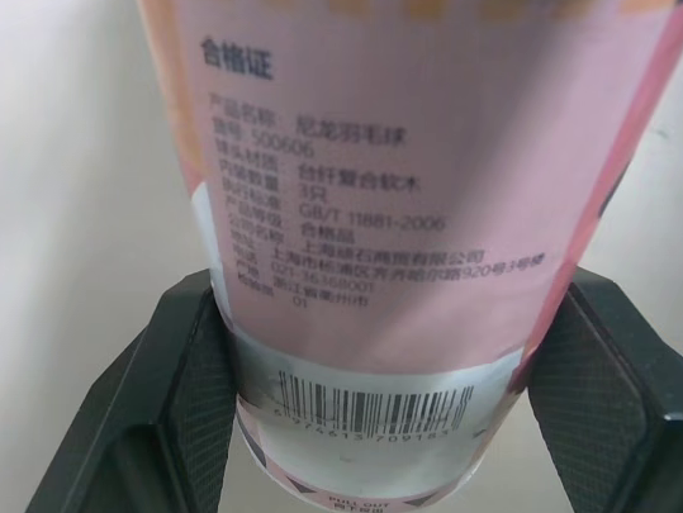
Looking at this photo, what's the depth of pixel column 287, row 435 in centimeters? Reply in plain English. The depth is 7.5 cm.
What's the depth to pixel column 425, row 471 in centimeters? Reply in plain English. I'd say 7.5 cm.
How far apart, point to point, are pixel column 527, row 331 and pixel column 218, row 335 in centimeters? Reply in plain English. Estimated: 4.3 cm.
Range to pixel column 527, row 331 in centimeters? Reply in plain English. Its depth is about 6.4 cm.
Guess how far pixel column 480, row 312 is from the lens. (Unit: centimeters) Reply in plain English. That's 5.8 cm.
